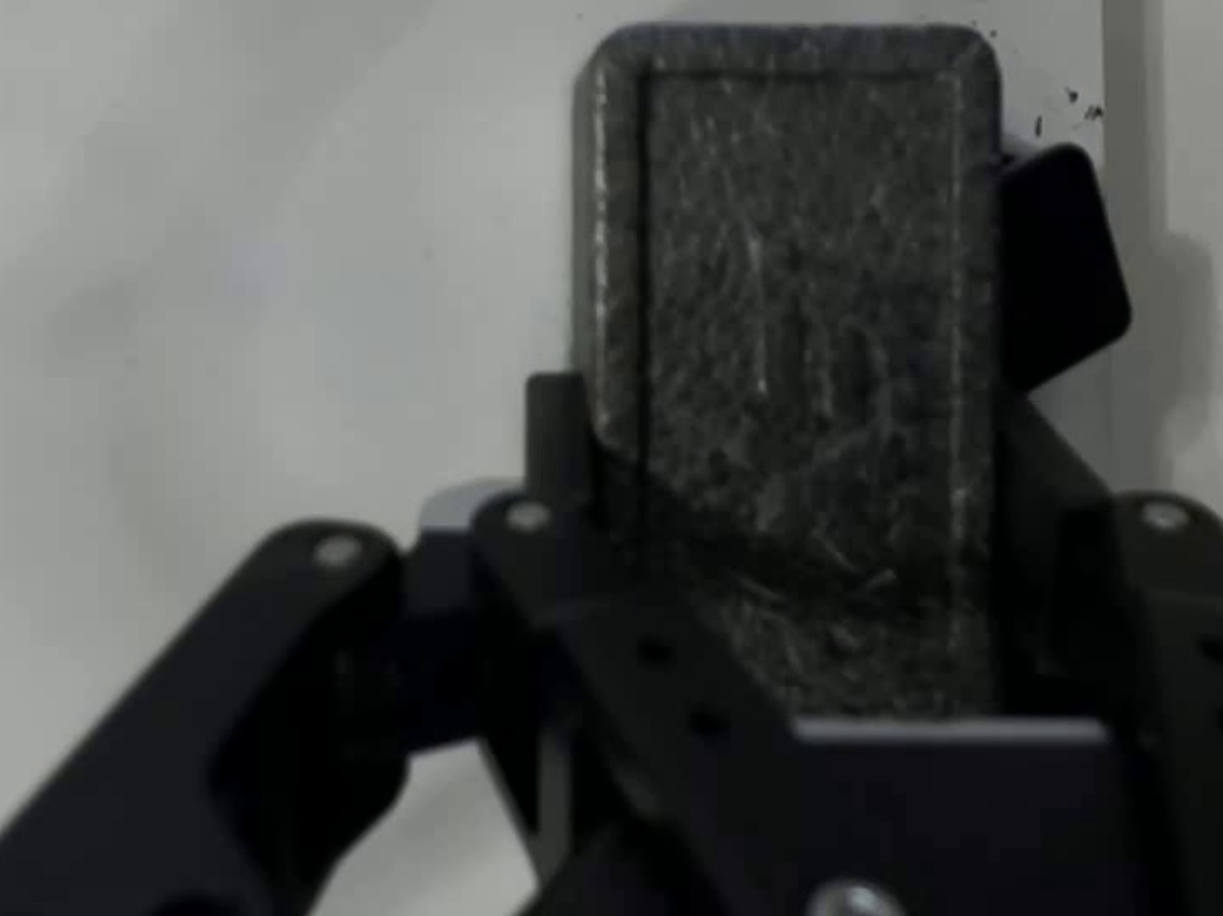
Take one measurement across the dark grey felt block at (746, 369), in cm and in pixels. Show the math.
Actual size ≈ 5.1 cm
Edge pixels: (582, 368), (996, 371)
Size in the image = sqrt((996 - 582)^2 + (371 - 368)^2) = 414 px
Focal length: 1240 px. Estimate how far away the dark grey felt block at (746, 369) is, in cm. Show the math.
Depth = focal length * actual size / size in the image = 1240 * 5.1 / 414 = 15.3 cm
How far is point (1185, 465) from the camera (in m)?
0.28
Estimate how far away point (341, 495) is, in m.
0.16
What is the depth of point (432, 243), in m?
0.17
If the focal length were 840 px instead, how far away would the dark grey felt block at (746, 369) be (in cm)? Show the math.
Depth = focal length * actual size / size in the image = 840 * 5.1 / 414 = 10.3 cm
